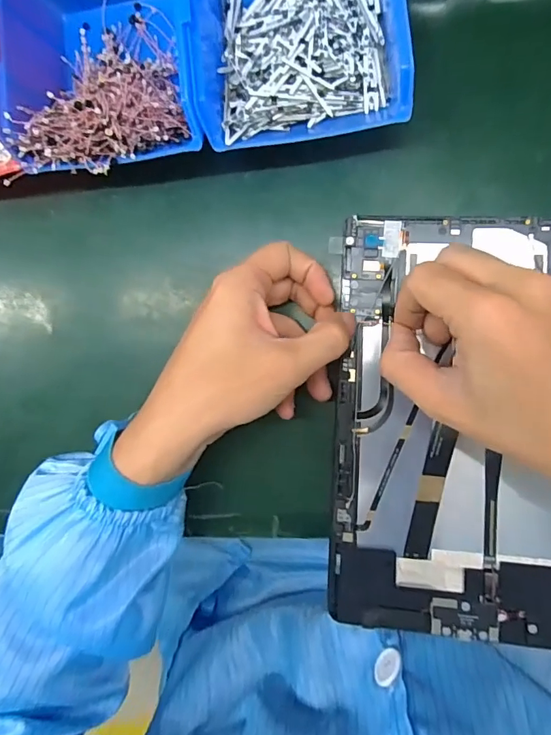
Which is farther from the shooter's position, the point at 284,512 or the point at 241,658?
the point at 241,658

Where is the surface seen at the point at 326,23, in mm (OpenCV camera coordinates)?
(33, -224, 279)

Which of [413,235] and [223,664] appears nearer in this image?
[413,235]

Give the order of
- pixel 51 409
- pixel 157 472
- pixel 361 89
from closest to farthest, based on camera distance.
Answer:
pixel 157 472 → pixel 361 89 → pixel 51 409

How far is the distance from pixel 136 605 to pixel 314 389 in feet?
0.530

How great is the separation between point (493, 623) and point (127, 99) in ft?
1.241

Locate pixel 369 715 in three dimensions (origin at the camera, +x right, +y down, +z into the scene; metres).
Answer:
(0.053, 0.189, 0.280)

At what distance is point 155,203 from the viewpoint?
322 mm

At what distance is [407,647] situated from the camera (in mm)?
298

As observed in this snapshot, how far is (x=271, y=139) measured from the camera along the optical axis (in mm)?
284

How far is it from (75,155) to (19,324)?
0.439 feet

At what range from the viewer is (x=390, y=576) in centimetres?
28.6

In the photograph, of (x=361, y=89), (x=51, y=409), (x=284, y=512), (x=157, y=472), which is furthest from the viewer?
(x=51, y=409)

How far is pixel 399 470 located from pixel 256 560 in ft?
0.700

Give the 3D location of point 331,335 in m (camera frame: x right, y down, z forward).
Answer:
(0.031, -0.018, 0.248)

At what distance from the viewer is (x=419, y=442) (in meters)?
0.278

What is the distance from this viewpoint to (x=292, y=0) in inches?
11.25

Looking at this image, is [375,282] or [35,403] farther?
[35,403]

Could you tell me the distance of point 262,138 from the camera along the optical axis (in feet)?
0.925

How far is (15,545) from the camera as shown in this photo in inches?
10.37

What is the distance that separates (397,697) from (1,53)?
17.01 inches

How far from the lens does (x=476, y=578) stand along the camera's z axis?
0.904 feet

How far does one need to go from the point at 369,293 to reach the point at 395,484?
114mm
